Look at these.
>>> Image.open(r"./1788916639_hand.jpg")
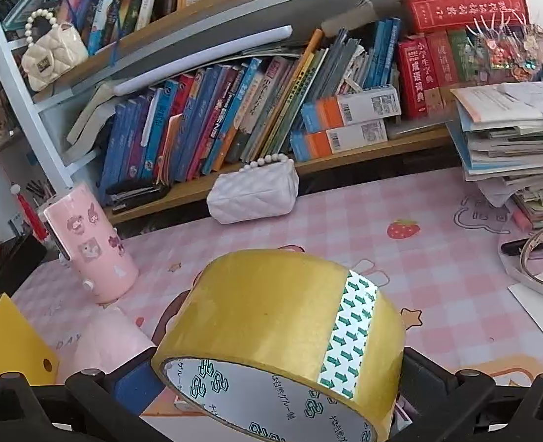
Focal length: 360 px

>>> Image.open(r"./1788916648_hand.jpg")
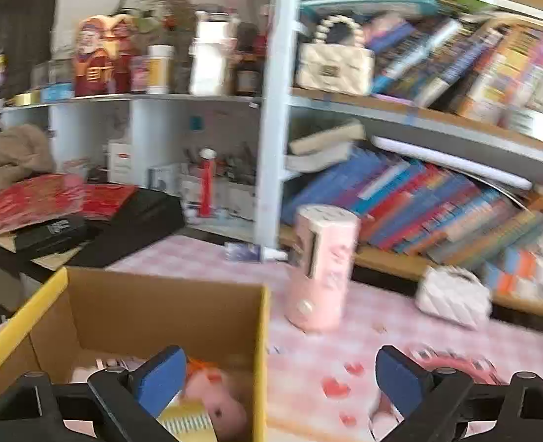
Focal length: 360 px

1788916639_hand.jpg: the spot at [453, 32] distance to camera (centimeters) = 51
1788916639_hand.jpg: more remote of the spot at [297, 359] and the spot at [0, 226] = spot at [0, 226]
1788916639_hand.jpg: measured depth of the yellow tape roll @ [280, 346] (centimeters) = 9
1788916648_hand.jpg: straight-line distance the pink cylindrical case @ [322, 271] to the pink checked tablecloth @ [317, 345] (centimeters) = 10
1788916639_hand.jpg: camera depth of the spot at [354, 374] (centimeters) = 9
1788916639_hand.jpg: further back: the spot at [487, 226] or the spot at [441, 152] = spot at [441, 152]
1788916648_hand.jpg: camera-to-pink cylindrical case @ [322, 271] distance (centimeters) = 46
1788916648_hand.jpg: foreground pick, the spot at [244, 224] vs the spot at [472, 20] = spot at [472, 20]
